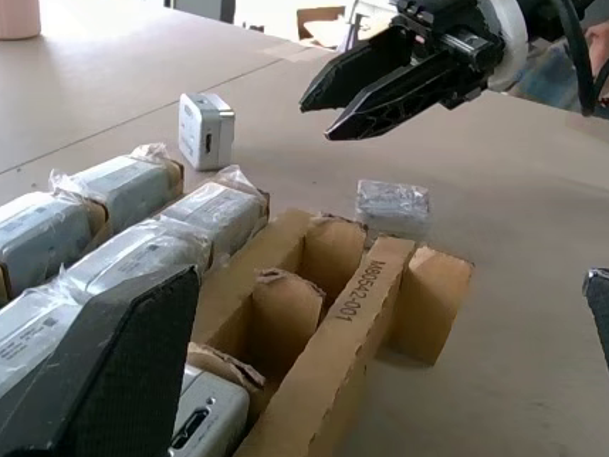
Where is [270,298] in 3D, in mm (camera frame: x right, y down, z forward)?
(-11, 24, 190)

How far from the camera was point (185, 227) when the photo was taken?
0.656 ft

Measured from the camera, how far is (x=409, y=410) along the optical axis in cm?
20.2

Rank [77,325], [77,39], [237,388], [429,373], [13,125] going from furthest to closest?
1. [77,39]
2. [13,125]
3. [429,373]
4. [237,388]
5. [77,325]

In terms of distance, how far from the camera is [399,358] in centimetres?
22.8

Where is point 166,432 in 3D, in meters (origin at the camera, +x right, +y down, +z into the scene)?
(-0.021, 0.031, 0.086)

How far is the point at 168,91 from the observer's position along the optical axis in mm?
471

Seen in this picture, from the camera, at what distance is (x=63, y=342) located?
71 millimetres

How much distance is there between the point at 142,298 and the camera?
0.08 m

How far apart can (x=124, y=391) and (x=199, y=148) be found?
11.16 inches

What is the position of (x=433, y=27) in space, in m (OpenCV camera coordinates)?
(0.064, -0.099, 0.275)

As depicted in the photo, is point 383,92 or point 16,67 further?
point 16,67

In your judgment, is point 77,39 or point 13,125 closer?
point 13,125

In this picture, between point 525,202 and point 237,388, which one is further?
point 525,202

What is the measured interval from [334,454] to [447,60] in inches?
7.96

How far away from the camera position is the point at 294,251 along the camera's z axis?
0.22 meters

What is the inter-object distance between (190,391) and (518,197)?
316 millimetres

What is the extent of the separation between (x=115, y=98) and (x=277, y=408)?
352 mm

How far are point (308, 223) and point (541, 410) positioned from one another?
120 millimetres

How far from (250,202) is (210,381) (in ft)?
0.32

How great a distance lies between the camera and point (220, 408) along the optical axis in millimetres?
133

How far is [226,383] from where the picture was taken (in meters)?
0.14

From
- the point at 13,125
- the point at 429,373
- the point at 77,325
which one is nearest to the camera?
the point at 77,325
